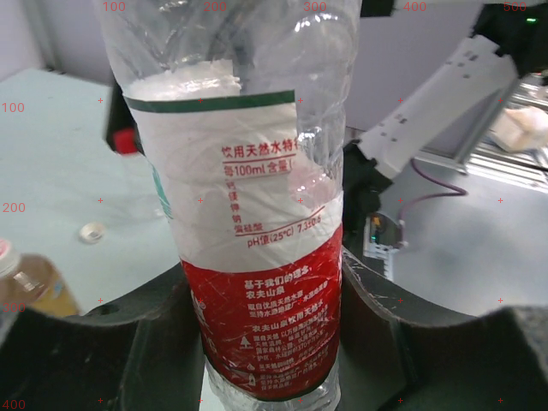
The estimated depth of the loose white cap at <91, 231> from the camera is 49.7 centimetres.
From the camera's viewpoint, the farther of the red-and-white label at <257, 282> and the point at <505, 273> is the point at <505, 273>.
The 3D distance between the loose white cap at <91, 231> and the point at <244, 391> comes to 47.7 centimetres.
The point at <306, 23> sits 6.4 centimetres from the camera.
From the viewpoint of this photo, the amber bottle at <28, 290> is 28.0 centimetres away.
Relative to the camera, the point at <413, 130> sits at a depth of 43.8 centimetres.
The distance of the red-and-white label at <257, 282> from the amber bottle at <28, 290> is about 29.1 centimetres.
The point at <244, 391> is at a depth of 10.2 centimetres.
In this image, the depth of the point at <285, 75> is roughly 6.6 centimetres.
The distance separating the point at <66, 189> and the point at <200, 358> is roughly 54.3 centimetres.
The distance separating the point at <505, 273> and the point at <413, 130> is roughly 32.7 centimetres.
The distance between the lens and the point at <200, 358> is 11.7 centimetres.
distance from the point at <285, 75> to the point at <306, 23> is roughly 1.0 centimetres
